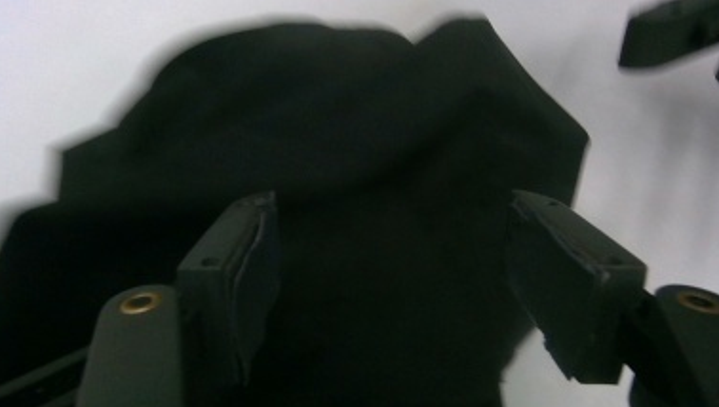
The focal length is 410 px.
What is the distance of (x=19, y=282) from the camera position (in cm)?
13.5

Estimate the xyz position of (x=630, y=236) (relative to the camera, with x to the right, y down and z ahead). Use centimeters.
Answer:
(13.6, 1.7, 20.8)

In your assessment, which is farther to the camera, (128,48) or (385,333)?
(128,48)

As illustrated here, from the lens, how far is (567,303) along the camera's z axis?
74mm

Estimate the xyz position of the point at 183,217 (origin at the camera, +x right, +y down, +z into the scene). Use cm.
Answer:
(-7.1, 0.6, 16.4)

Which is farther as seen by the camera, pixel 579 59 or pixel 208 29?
pixel 579 59

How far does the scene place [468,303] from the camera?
16.5 cm

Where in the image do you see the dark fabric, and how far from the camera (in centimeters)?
(358, 130), 18.2 centimeters

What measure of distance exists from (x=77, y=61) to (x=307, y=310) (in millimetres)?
182

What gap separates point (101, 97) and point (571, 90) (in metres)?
0.27

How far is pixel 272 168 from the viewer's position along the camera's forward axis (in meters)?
0.18

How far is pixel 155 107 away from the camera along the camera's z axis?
7.20 inches

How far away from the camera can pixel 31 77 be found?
7.94 inches

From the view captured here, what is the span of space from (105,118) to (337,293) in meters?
0.14

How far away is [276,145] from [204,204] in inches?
1.56

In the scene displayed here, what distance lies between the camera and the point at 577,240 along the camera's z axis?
0.07m

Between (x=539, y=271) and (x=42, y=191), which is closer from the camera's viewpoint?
(x=539, y=271)

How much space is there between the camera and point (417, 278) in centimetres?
16.6
